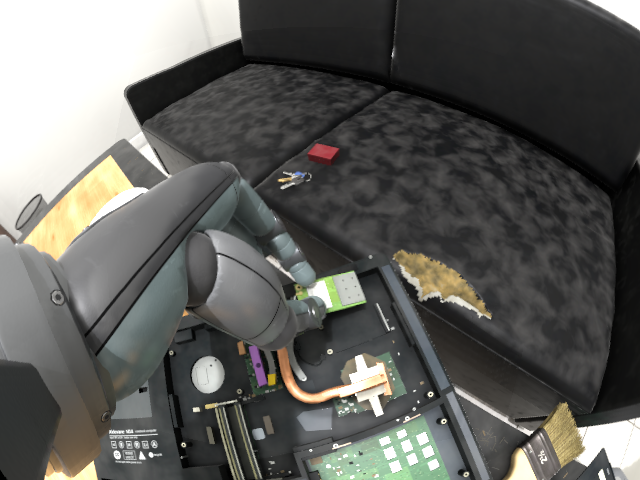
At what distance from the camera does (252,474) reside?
5.87 inches

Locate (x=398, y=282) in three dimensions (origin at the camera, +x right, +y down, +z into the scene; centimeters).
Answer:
(6.8, 3.7, 22.6)

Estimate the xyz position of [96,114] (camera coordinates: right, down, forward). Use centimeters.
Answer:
(-139.2, -78.2, 115.8)

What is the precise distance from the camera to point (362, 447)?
0.528 feet

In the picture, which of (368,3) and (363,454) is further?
(368,3)

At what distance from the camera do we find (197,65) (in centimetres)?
97.9

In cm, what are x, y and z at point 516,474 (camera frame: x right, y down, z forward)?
(16.5, 19.7, 12.3)

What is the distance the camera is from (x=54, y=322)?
0.112 feet

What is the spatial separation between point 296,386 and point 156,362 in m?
0.152

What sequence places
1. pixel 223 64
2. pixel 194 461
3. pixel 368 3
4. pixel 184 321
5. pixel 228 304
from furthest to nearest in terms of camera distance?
1. pixel 223 64
2. pixel 368 3
3. pixel 184 321
4. pixel 194 461
5. pixel 228 304

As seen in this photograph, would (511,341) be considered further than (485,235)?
No

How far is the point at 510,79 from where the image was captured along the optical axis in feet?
1.651

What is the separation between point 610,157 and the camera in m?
0.395

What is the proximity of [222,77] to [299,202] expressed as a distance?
3.226ft

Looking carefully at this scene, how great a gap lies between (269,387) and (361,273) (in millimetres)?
126

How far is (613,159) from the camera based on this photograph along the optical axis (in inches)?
15.35

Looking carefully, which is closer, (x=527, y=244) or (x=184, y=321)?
(x=184, y=321)

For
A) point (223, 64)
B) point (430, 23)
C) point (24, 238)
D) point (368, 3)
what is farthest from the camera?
point (223, 64)

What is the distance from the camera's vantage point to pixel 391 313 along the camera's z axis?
22.3 centimetres

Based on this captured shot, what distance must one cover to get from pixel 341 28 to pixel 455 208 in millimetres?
726

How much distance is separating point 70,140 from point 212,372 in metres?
1.842

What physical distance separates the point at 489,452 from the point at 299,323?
8.24 inches

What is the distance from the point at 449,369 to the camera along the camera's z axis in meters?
0.519
